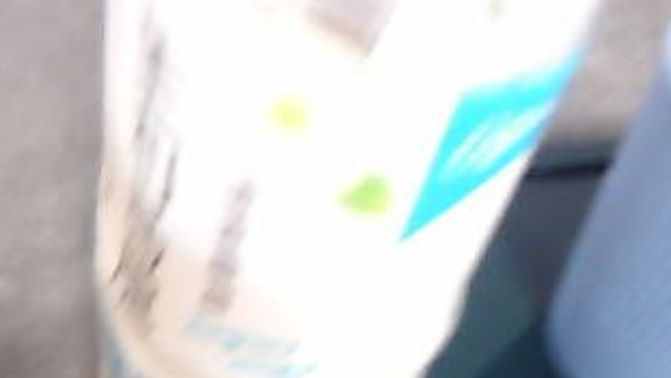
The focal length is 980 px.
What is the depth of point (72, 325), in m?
0.272
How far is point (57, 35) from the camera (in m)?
0.341
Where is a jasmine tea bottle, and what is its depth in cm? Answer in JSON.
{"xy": [290, 180], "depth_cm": 11.8}
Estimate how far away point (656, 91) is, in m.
0.236
